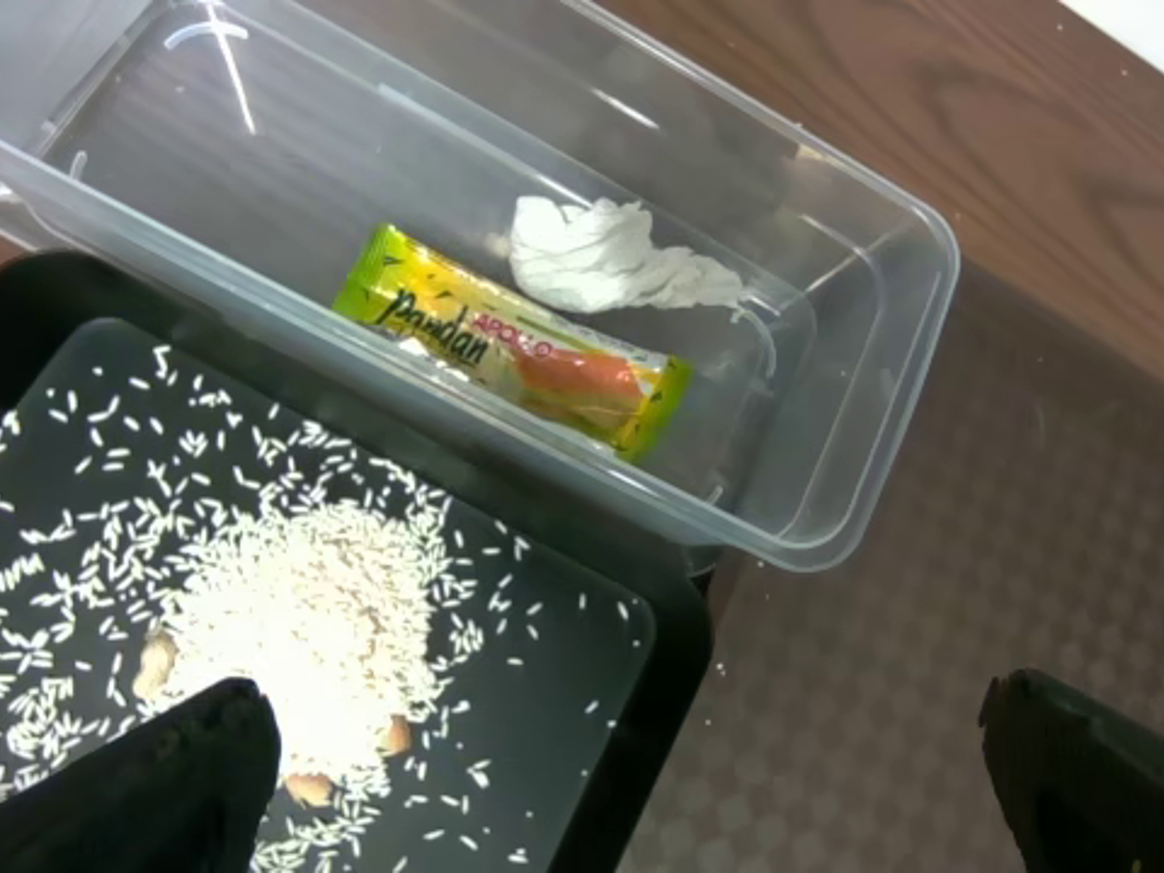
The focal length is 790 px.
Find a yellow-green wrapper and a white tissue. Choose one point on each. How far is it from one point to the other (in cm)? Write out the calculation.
Yellow-green wrapper: at (573, 374), depth: about 31.0 cm
White tissue: at (588, 265), depth: about 30.4 cm
Gap across the image: about 4.2 cm
Depth gap = 31.0 - 30.4 = 0.6 cm
Distance = sqrt(gap across the image^2 + depth gap^2) = sqrt(4.2^2 + 0.6^2) = 4.2 cm
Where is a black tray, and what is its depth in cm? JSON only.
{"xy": [23, 340], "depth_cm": 27.2}
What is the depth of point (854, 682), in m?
0.332
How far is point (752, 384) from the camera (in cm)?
34.1
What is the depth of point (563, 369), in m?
0.309
